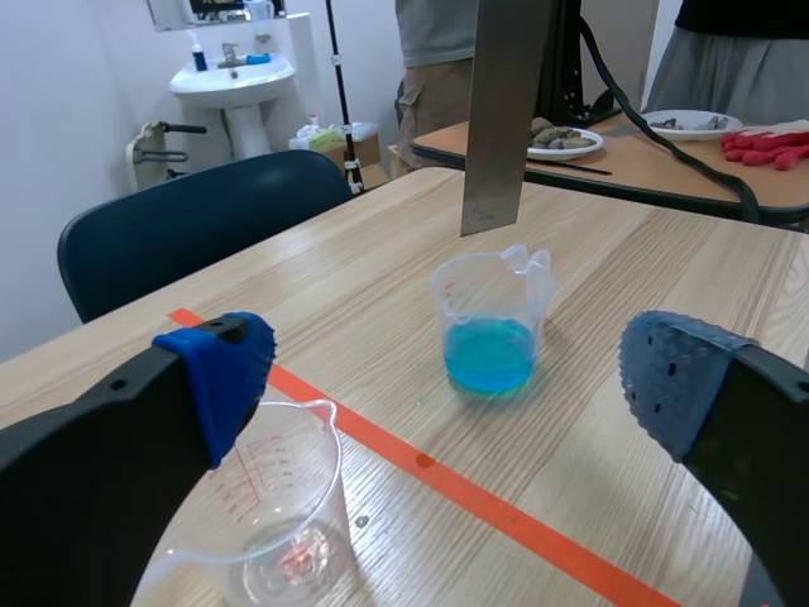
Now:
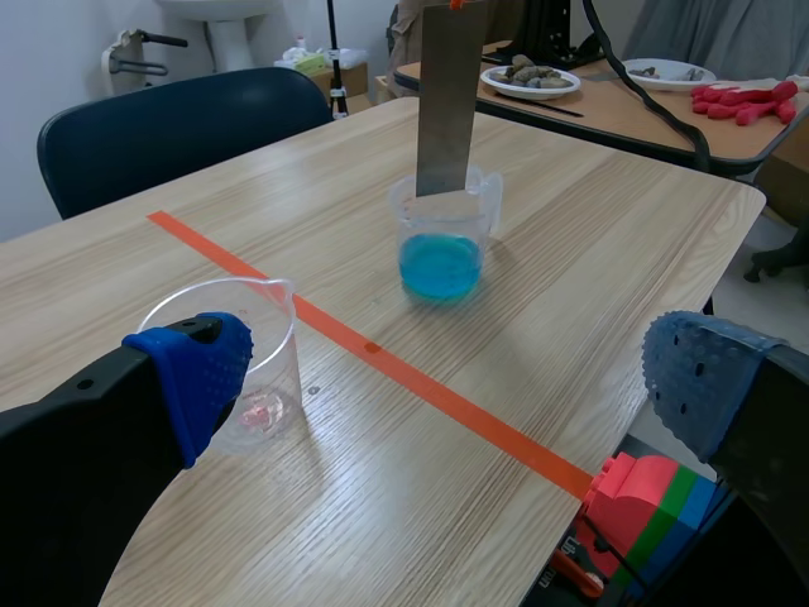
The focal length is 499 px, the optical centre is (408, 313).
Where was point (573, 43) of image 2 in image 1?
[586, 101]
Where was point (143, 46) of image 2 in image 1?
[165, 135]
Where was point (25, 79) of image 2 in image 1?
[56, 176]
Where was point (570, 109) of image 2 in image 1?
[597, 167]
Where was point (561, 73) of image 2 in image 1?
[582, 132]
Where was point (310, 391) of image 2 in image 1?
[358, 522]
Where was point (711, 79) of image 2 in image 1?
[737, 125]
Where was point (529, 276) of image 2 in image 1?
[589, 359]
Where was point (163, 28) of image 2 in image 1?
[183, 118]
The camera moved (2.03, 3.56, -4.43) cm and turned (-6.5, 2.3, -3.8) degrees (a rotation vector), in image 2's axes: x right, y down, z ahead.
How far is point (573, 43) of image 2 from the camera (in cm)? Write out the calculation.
Match in image 1: (586, 101)
Lens distortion: small
Without the rotation = (586, 101) rotated by (6.5, -2.3, 3.8) degrees = (589, 47)
Parallax in x = 589 - 573 = 16 px
Pixels from centre = 589 - 408 = 181 px
Depth = (focal length * move right - pixels from centre * move ahead) / parallax = (499 * 2.03 - 181 * (-4.43)) / 16 = (1012.97 - (-801.83)) / 16 = 1814.8 / 16 = 113.4 cm
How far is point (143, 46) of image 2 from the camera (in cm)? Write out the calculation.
Match in image 1: (165, 135)
Lens distortion: small
Without the rotation = (165, 135) rotated by (6.5, -2.3, 3.8) degrees = (142, 46)
Parallax in x = 142 - 143 = -1 px, too small to triangulate
Estimated depth ≈ 217.0 cm
